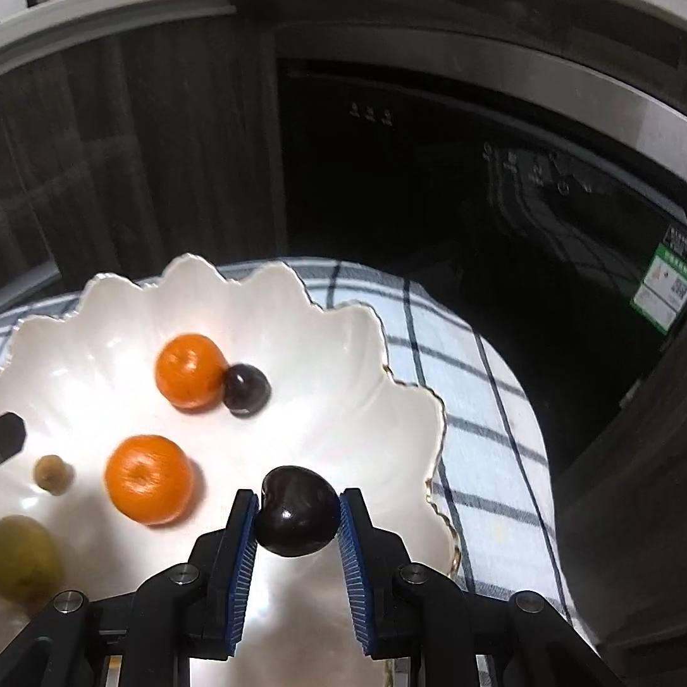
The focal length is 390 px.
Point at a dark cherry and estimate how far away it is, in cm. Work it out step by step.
Position in the image: (300, 508)
Opposite edges: (290, 557), (307, 469)
Apparent size = sqrt((307 - 290)**2 + (557 - 469)**2) = 90 px
Physical size ~ 2.7 cm
Distance = focal length * physical size / apparent size = 390 * 2.7 / 90 = 11.7 cm
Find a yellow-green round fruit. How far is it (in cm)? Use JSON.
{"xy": [19, 557], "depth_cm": 14.1}
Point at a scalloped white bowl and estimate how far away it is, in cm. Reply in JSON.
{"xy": [300, 686], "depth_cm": 12.5}
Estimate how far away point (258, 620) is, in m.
0.16
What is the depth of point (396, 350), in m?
0.26
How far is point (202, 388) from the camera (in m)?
0.22
